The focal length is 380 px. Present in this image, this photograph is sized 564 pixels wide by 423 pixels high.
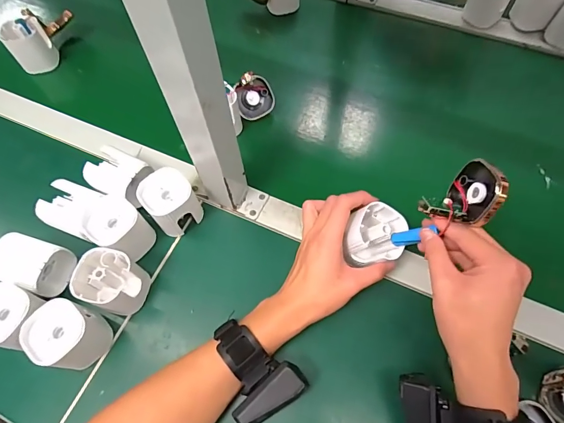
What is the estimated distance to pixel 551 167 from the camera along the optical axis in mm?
486

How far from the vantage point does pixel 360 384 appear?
0.395 m

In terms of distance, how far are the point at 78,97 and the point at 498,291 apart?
2.344ft

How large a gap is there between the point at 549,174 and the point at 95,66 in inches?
29.46

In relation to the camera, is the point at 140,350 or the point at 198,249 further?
the point at 198,249

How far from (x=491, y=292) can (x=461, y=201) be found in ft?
0.293

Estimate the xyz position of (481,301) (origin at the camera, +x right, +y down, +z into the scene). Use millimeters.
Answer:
(157, 70, 296)

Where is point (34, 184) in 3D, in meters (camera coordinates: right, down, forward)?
(-0.354, -0.039, 0.541)

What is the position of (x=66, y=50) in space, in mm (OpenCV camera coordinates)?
(-366, -273, 641)

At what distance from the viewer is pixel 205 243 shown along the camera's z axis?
46.5cm

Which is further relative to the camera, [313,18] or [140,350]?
[313,18]

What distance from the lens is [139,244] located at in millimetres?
443

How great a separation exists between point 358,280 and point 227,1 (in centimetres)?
52.4

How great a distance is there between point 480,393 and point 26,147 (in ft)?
1.990

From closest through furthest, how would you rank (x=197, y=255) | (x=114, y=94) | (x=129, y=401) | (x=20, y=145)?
(x=129, y=401)
(x=197, y=255)
(x=20, y=145)
(x=114, y=94)

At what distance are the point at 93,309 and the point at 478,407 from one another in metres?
0.373

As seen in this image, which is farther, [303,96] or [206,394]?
[303,96]

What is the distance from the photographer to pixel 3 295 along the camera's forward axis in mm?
386

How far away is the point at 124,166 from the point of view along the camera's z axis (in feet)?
1.488

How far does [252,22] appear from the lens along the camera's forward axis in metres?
0.667

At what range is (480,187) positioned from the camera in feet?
1.095

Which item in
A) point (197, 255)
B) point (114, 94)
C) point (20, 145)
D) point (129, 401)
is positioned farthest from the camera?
point (114, 94)

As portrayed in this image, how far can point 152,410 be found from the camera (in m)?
0.326
